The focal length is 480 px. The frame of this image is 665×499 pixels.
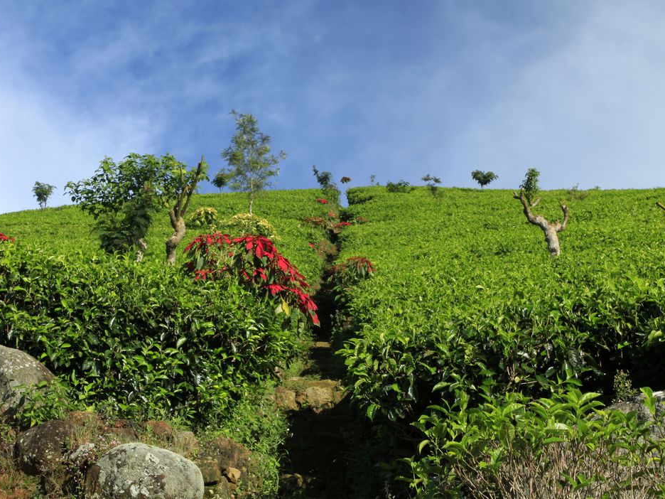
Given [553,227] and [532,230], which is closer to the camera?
[553,227]

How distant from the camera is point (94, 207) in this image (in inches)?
485

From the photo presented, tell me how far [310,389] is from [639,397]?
6.14 m

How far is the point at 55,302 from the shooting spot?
6988 mm

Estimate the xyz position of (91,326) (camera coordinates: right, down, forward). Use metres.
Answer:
(-3.39, 1.09, 6.79)

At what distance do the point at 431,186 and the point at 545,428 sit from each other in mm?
38556

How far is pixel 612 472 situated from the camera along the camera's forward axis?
3228 mm

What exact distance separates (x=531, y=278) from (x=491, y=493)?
23.8 feet

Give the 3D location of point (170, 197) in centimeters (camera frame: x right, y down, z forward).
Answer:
(-426, -137, 1263)

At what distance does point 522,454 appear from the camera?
3429mm

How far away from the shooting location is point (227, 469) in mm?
6606

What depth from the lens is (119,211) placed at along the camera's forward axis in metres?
12.7

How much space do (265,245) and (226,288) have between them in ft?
3.54

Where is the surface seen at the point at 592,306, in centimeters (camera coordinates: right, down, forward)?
(342, 75, 620)

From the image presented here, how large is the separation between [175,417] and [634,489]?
589 centimetres

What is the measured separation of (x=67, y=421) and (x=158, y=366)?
1461 millimetres

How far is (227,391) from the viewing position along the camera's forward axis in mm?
7626

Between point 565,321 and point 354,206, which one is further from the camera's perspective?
point 354,206

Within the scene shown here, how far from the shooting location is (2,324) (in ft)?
22.2

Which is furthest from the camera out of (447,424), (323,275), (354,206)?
(354,206)

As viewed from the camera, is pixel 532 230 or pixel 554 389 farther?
pixel 532 230

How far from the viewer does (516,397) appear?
4.62 metres

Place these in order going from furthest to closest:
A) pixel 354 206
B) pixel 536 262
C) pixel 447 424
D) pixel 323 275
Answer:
pixel 354 206 → pixel 323 275 → pixel 536 262 → pixel 447 424
